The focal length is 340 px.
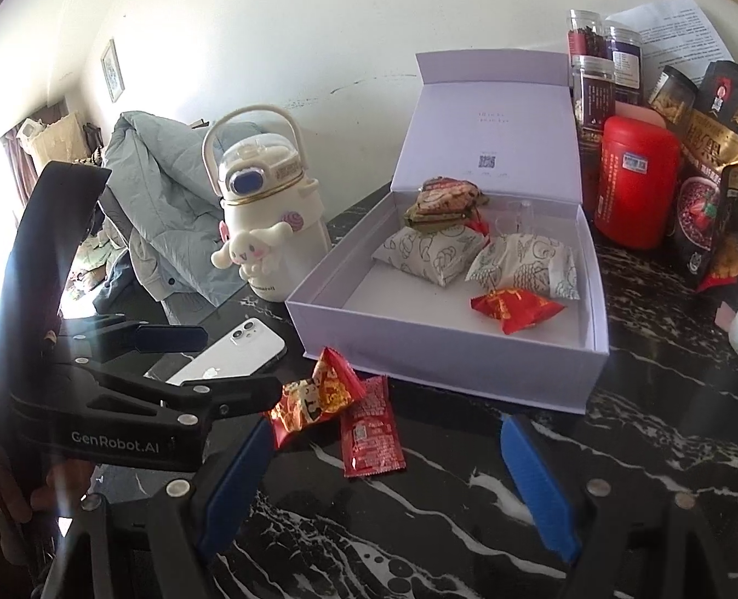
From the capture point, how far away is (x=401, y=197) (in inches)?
15.64

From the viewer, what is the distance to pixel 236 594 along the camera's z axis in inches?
5.18

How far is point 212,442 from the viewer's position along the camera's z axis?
228 mm

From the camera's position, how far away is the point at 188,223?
28.80 inches

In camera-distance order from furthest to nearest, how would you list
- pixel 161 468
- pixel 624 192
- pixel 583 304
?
pixel 624 192
pixel 583 304
pixel 161 468

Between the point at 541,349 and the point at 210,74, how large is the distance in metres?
1.246

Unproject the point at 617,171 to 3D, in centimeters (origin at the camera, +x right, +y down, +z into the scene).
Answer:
(27.8, -15.4, 28.7)

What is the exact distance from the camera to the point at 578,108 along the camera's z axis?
32.5cm

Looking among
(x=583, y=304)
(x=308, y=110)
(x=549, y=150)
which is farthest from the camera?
(x=308, y=110)

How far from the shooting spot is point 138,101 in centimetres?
122.1

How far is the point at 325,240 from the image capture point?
1.120 feet

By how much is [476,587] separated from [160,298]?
879 millimetres

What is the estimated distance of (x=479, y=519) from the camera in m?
0.153

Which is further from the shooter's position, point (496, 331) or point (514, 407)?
point (496, 331)

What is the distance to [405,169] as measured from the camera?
1.309ft

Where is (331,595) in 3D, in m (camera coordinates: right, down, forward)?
(-0.024, 0.161, 0.131)

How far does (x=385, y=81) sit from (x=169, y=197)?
0.582 meters

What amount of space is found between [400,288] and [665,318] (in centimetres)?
27.2

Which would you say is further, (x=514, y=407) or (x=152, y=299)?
(x=152, y=299)

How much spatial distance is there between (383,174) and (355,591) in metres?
0.794

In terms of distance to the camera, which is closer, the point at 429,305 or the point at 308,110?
the point at 429,305

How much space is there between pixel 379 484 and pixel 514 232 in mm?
305

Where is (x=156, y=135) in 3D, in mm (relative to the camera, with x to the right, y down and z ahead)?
(-561, -443, 683)
